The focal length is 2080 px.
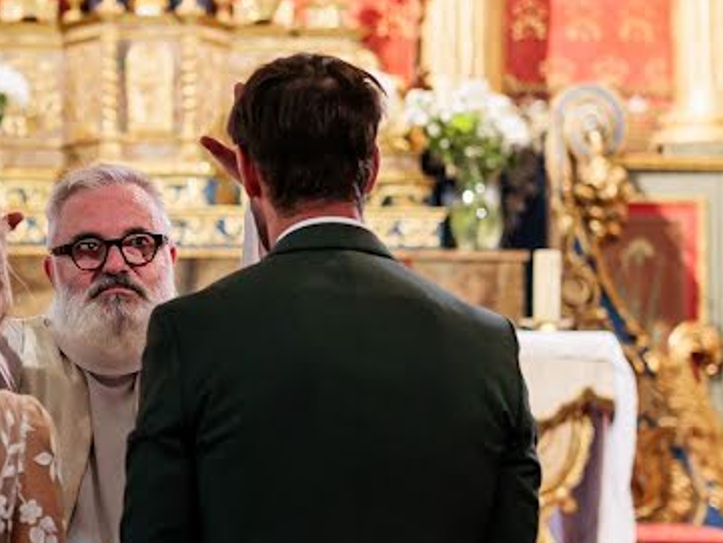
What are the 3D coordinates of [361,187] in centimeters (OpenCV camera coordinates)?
(0, -9, 224)

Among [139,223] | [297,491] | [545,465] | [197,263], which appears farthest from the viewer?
[197,263]

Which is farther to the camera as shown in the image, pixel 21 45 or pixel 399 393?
pixel 21 45

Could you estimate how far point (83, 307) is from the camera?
9.52 feet

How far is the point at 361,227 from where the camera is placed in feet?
7.28

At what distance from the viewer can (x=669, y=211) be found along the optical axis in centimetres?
807

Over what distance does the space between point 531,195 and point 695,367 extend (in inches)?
34.9

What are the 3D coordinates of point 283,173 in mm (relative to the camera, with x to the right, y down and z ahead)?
(-82, -104, 2206)

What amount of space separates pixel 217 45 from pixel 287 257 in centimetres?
580

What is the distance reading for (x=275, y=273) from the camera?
2.17m

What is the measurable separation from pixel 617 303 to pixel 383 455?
590 cm

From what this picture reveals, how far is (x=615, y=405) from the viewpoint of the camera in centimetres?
588

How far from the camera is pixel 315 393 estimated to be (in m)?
2.12

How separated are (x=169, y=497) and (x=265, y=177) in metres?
0.36

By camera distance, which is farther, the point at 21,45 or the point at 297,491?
the point at 21,45

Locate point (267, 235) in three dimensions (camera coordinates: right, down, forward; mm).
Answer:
(-104, -40, 2315)

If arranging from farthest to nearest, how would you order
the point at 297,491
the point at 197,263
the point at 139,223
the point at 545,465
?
the point at 197,263 → the point at 545,465 → the point at 139,223 → the point at 297,491

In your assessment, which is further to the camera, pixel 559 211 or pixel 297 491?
pixel 559 211

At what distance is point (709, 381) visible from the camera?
312 inches

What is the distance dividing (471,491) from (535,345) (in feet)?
12.3

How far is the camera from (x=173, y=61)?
7746mm

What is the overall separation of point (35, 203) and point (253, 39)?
109 cm

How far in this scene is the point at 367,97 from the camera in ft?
7.22
